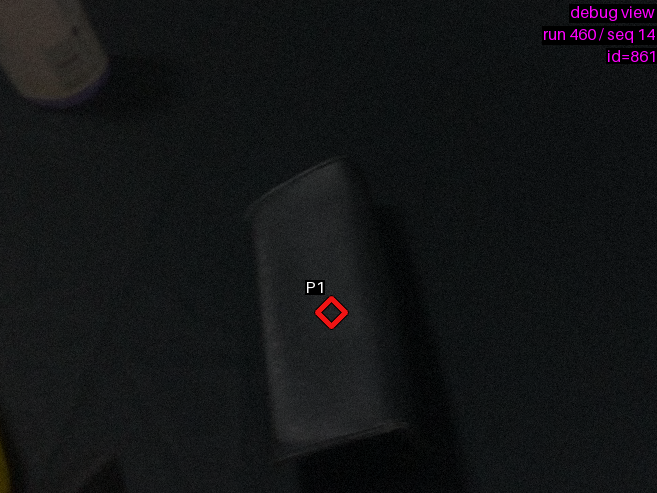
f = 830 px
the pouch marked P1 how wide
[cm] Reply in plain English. Measured across, the pouch marked P1 comes to 7.0 centimeters.
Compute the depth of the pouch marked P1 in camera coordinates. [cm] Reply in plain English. In camera coordinates, the pouch marked P1 has a depth of 40.0 centimeters.
